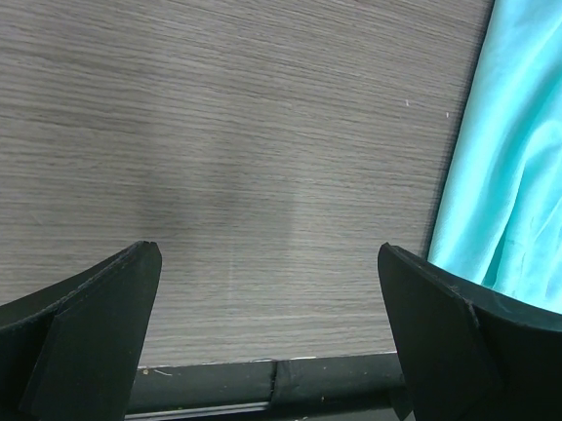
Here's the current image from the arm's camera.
The spot at pixel (372, 408) vs the spot at pixel (143, 372): how much deeper into the scene is the first (centimeters)? Roughly is fine. Just the number.
=> 6
The spot at pixel (168, 196) vs the spot at pixel (511, 359): how much deeper into the scene is the first (centimeters)? Roughly is fine. Just the number.
=> 14
Given the spot at pixel (130, 414) and the spot at pixel (403, 314), return the one closer to the camera.
=> spot at pixel (403, 314)
Find the distance between the spot at pixel (17, 114) and the camera. Report lengths in centimeters. Roughly is fine. Just the number.
=> 18
How far do you reckon the spot at pixel (17, 114) is from the spot at pixel (372, 408) (centimeters)? Roughly is fine. Just the number.
=> 29
